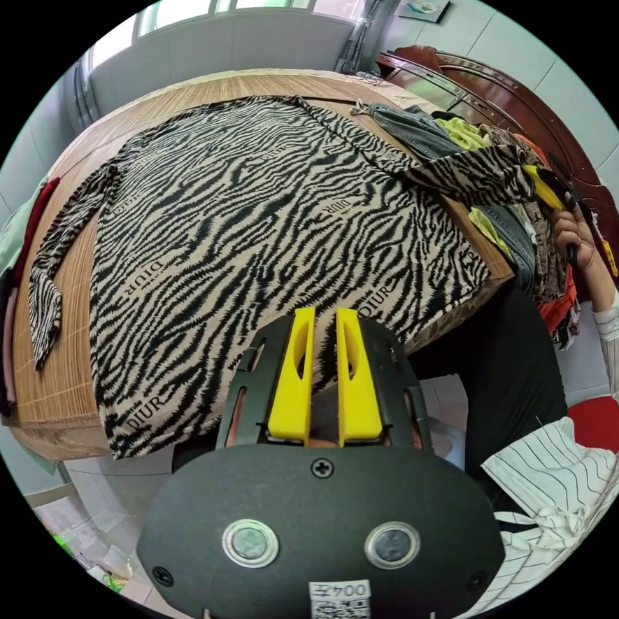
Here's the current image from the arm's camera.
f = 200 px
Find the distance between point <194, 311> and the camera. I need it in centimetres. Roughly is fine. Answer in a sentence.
Point <194, 311> sits about 21 centimetres away.

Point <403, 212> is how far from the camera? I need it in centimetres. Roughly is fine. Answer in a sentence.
That's 32 centimetres.

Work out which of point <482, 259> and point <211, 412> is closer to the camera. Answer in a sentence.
Point <211, 412> sits closer.

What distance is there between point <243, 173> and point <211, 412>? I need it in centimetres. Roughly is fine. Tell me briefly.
Somewhere around 38 centimetres.

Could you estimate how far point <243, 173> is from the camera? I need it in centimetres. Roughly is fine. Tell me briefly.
Close to 31 centimetres.

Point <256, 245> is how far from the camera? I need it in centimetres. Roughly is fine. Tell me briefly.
Approximately 26 centimetres.

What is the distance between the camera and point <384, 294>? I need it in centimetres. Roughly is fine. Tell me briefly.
25 centimetres from the camera.

